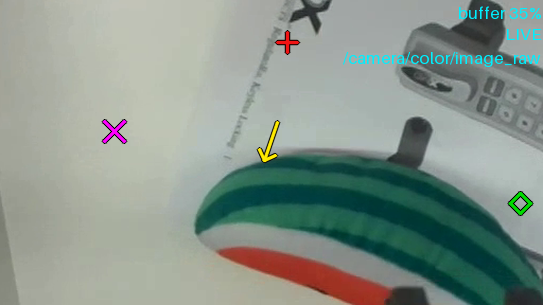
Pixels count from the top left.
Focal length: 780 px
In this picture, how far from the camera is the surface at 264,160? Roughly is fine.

About 0.30m.

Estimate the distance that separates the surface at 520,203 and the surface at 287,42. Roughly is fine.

About 0.10m.

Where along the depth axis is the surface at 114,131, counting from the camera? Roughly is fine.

About 0.31m.

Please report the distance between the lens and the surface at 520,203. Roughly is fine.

About 0.29m.

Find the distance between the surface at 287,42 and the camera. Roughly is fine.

About 0.28m.

